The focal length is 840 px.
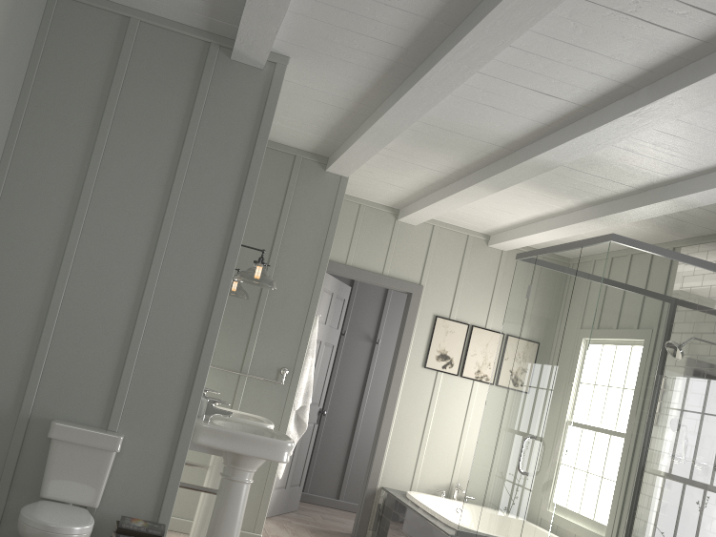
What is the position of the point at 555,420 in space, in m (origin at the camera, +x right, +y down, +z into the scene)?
(1.07, 0.82, 4.58)

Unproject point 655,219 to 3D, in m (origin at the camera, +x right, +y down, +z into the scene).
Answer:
(1.98, -0.32, 5.66)

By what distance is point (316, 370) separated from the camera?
739 centimetres

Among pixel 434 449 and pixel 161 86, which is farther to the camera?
pixel 434 449

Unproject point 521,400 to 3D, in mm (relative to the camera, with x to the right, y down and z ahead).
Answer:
(978, 786, 5041)

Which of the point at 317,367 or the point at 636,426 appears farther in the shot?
the point at 317,367

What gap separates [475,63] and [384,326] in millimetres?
5186

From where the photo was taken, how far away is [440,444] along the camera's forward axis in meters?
7.21

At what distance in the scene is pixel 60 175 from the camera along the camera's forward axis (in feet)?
13.1

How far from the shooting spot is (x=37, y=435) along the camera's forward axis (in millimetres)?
3871

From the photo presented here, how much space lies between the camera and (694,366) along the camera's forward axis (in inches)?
180

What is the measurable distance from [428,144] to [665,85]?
1916 millimetres

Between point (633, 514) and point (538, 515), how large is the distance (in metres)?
0.49

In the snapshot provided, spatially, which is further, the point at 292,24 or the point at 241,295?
the point at 241,295

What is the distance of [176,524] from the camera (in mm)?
5666

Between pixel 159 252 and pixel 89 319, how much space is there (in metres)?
0.46

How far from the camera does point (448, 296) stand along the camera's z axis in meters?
7.32

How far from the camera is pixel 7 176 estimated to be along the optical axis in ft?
12.9

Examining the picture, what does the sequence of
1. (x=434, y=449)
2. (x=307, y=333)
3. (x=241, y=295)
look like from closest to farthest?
(x=241, y=295)
(x=307, y=333)
(x=434, y=449)

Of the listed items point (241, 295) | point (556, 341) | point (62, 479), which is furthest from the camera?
point (241, 295)

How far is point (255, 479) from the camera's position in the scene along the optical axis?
5.82m

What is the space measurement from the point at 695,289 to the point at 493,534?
71.2 inches

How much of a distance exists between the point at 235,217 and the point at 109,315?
2.52 feet
